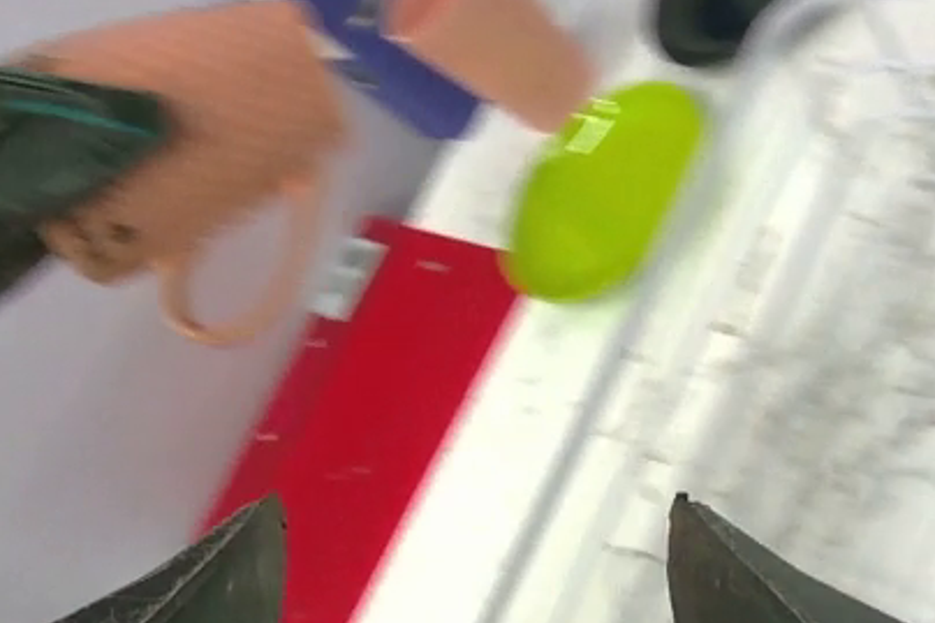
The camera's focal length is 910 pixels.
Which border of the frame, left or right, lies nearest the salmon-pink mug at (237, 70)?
Left.

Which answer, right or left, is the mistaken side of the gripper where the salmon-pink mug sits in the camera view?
Right.

